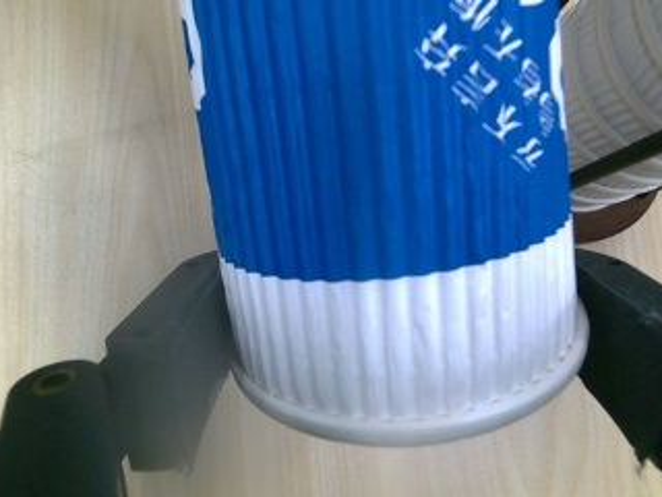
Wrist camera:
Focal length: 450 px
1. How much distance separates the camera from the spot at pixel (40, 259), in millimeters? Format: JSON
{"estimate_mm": 196}
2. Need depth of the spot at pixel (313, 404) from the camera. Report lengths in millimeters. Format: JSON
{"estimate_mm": 66}
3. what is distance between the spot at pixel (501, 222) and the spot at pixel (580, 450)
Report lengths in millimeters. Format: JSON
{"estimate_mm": 203}
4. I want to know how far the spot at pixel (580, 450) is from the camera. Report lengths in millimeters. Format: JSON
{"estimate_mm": 206}
